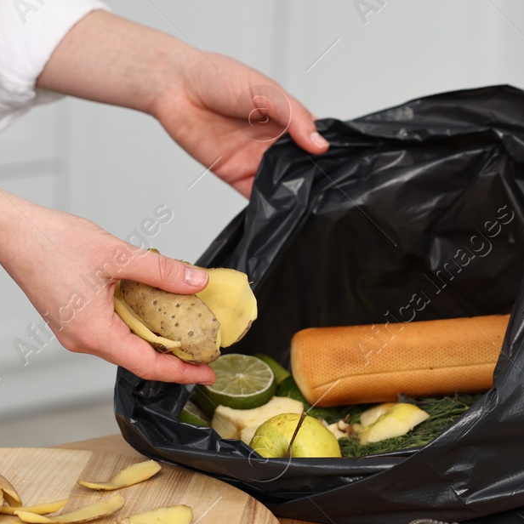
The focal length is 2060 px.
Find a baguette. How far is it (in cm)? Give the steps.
Position in the image: (398, 360)
Edge pixels: (292, 370), (501, 346)
Size in pixels = sqrt((501 - 292)**2 + (370 - 346)**2) = 210 px
Physical size ~ 18.3 cm
Distance from the camera = focal length * physical size / size in pixels = 2060 * 18.3 / 210 = 179.5 cm
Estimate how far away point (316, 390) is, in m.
1.789
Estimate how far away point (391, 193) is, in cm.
187.6
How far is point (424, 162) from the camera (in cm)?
187.5
